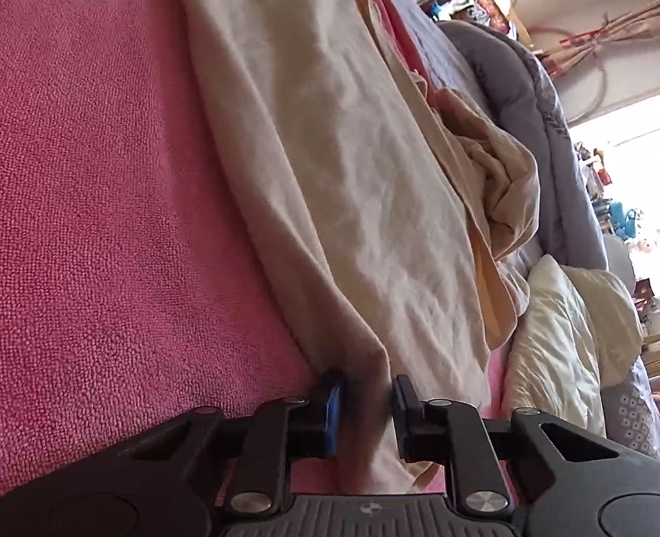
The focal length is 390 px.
proximity winner pixel 143,412 vs pixel 258,256 - Pixel 143,412.
proximity winner pixel 326,455 vs pixel 220,302 - Pixel 326,455.
proximity winner pixel 160,131 vs pixel 600,484 - Pixel 600,484.
camera range to pixel 281,385 - 138 millimetres.
pixel 143,412 → pixel 160,131 length - 92 millimetres.
